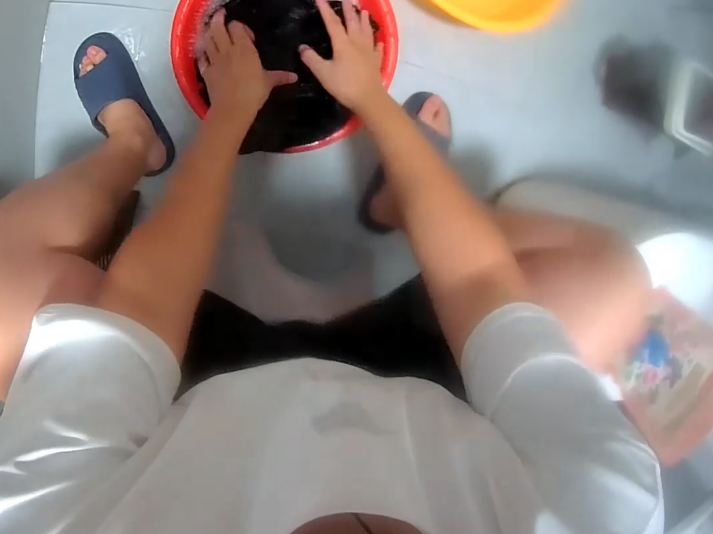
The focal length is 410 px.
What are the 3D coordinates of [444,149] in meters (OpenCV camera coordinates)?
(0.176, -0.223, 0.759)

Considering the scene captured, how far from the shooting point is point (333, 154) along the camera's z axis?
0.780 metres

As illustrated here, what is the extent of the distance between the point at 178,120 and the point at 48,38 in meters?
0.331

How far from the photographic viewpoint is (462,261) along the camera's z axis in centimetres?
37.9

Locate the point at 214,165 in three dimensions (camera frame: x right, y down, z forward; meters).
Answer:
(-0.146, -0.105, 0.394)

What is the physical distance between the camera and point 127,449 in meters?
0.206

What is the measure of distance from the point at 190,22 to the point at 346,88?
0.991 ft

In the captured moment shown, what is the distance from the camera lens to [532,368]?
0.281m

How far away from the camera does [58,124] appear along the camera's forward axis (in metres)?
0.574

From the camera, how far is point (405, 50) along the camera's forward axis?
0.718 m

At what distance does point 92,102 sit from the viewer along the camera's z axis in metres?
0.562

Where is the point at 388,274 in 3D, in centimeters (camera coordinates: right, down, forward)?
(6.8, 1.6, 88.0)

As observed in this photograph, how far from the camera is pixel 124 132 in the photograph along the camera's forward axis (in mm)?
551

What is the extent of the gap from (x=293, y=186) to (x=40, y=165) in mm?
525

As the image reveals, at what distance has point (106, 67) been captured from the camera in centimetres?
55.2
